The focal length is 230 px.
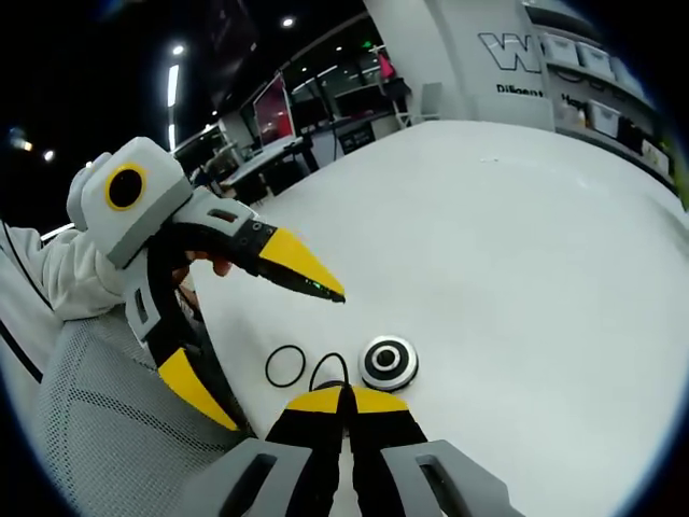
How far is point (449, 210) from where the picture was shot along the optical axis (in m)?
0.28

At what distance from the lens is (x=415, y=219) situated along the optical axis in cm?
29.3

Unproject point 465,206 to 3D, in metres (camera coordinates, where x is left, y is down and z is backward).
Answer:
(-0.166, -0.097, -0.280)

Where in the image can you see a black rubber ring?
(326, 372)

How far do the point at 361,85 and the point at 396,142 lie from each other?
9.966 ft

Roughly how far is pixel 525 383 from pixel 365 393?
12.1cm

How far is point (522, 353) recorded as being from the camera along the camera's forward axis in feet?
0.42

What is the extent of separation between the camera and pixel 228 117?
334.7 cm

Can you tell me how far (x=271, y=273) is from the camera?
121 millimetres

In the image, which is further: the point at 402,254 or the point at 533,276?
the point at 402,254

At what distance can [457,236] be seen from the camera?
24.2 centimetres

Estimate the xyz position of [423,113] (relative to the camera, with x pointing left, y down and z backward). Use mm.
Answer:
(-801, -1707, -1868)

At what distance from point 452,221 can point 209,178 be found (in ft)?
13.39

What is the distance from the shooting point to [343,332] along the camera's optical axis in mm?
201

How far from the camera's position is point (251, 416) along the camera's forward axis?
161mm

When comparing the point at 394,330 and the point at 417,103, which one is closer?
the point at 394,330

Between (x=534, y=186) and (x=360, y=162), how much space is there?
451 mm

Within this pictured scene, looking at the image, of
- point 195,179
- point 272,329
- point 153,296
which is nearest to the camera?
point 153,296
